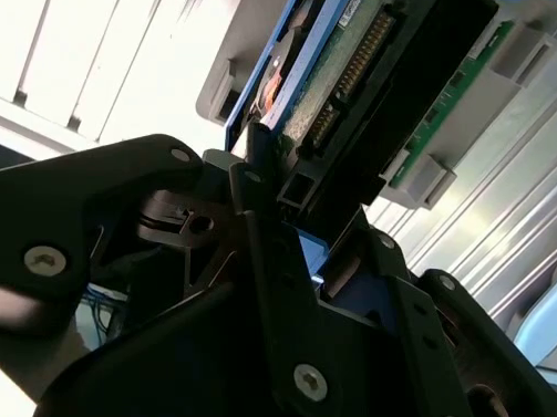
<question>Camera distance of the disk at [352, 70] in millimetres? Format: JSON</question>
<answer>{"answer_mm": 113}</answer>
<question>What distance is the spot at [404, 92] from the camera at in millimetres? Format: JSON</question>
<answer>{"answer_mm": 113}</answer>
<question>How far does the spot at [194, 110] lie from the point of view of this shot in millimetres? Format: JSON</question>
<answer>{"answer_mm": 325}</answer>
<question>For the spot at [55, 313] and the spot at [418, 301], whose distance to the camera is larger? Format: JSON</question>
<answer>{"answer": "spot at [418, 301]"}</answer>
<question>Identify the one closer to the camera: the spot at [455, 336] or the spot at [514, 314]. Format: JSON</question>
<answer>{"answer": "spot at [455, 336]"}</answer>
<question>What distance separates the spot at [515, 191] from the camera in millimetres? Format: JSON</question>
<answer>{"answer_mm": 388}</answer>
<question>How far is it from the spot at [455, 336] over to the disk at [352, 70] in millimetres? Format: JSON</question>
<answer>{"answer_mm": 74}</answer>
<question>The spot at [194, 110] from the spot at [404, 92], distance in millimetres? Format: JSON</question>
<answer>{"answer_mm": 237}</answer>
